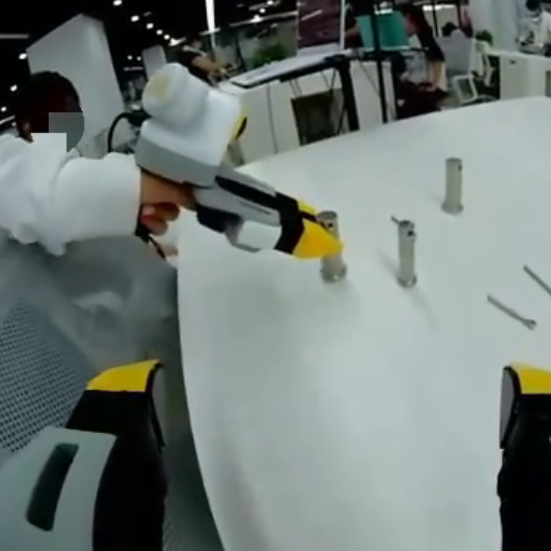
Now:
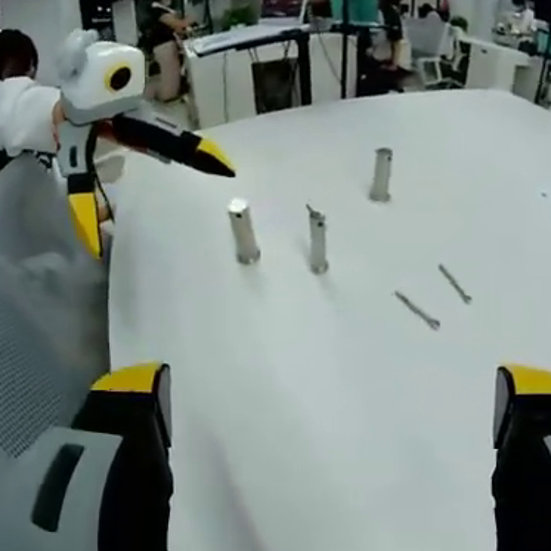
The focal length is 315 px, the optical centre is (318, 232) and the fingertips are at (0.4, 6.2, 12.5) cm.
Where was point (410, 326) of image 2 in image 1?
[505, 328]
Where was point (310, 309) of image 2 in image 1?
[404, 321]
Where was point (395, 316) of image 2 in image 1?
[490, 320]
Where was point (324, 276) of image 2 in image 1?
[413, 289]
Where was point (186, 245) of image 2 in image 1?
[265, 269]
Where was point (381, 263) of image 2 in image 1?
[468, 270]
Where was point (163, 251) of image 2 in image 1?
[239, 278]
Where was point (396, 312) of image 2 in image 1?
[491, 316]
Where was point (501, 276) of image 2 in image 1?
out of view
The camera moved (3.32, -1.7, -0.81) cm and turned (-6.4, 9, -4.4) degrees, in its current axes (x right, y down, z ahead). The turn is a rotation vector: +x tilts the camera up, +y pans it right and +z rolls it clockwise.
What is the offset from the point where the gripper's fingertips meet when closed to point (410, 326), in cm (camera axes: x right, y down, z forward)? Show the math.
Same point in image 1: (505, 328)
Lens distortion: too large to triangulate
Depth by eye ≈ 24.7 cm
Right of the camera ≈ 7.7 cm
Down from the camera ≈ 7.8 cm
From the fingertips = (right, down, depth) − fingertips = (7.7, 7.8, 24.7) − (0.4, 6.2, 12.5) = (7.3, 1.6, 12.2) cm
Between the fingers? no
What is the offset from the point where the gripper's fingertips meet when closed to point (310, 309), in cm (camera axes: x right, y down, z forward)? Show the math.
Same point in image 1: (404, 321)
Lens distortion: too large to triangulate
Depth by eye ≈ 26.4 cm
Right of the camera ≈ -0.6 cm
Down from the camera ≈ 6.6 cm
From the fingertips = (right, down, depth) − fingertips = (-0.6, 6.6, 26.4) − (0.4, 6.2, 12.5) = (-1.0, 0.4, 13.9) cm
Between the fingers? no
